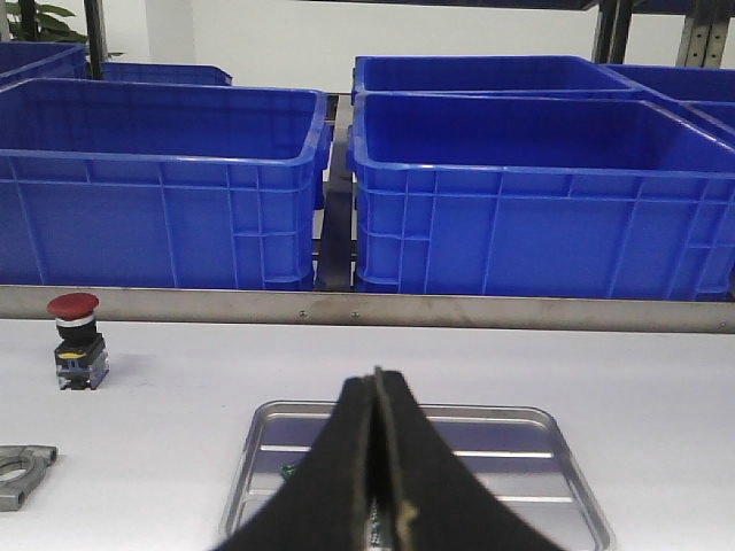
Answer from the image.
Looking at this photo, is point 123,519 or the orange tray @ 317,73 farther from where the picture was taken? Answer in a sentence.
I don't see the orange tray anywhere in the frame.
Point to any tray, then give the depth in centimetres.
484,459, 41.3 centimeters
